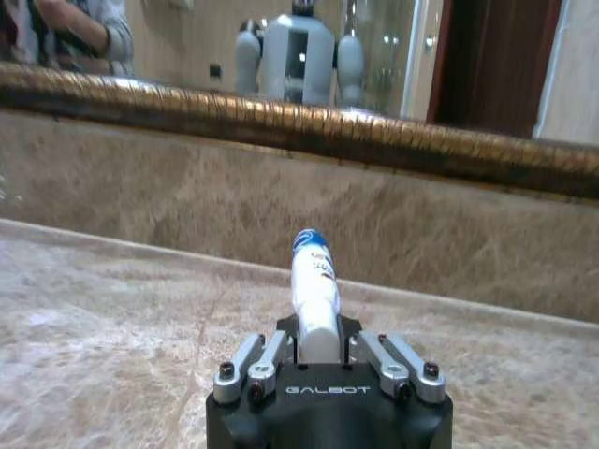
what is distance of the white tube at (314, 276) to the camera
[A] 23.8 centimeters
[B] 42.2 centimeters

[A]

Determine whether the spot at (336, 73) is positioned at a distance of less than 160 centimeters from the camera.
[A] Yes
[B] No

[A]

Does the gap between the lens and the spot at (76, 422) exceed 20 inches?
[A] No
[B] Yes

[A]

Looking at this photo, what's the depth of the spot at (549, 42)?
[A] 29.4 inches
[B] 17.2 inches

[A]

